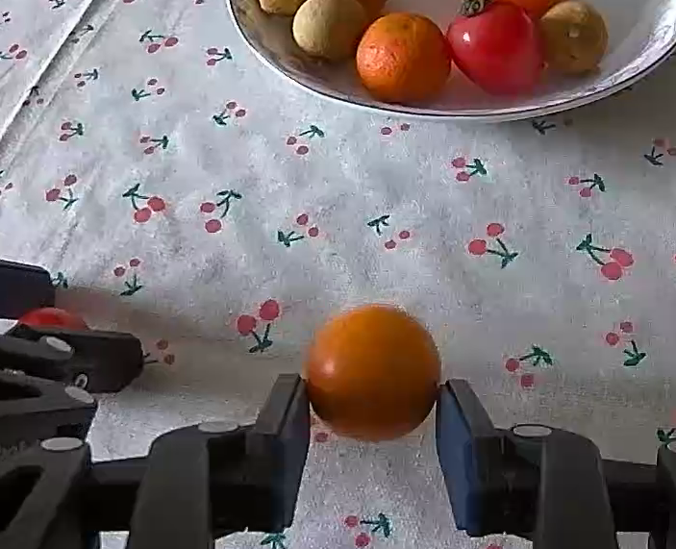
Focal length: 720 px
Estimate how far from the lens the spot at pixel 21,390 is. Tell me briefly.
Estimated at 0.134 m.
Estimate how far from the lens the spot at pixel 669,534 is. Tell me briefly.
Estimated at 0.077 m.
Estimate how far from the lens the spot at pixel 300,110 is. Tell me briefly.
Estimated at 0.264 m.
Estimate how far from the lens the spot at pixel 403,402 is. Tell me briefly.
Estimated at 0.144 m.
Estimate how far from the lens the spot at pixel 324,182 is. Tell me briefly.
Estimated at 0.246 m.
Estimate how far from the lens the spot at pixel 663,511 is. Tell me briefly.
Estimated at 0.080 m.
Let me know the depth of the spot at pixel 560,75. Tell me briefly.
That's 0.233 m.
